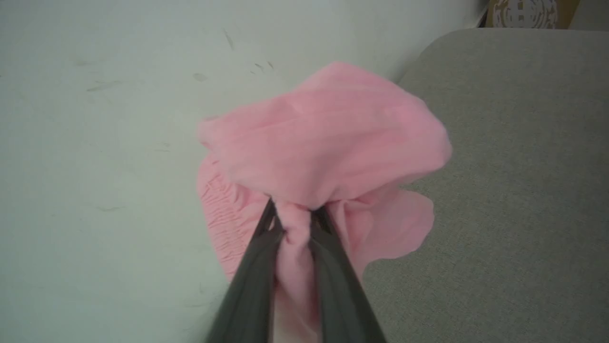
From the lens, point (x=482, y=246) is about 28.0 centimeters away.
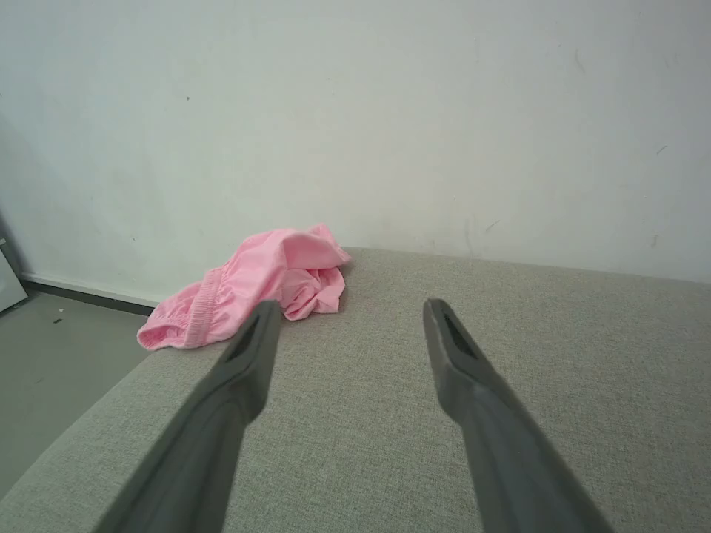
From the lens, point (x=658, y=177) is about 46.2 centimeters away.
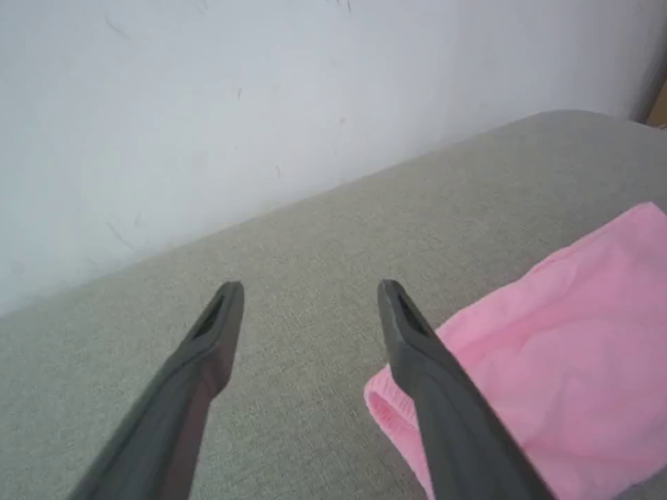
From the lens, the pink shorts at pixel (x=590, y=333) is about 25.1 centimeters away.
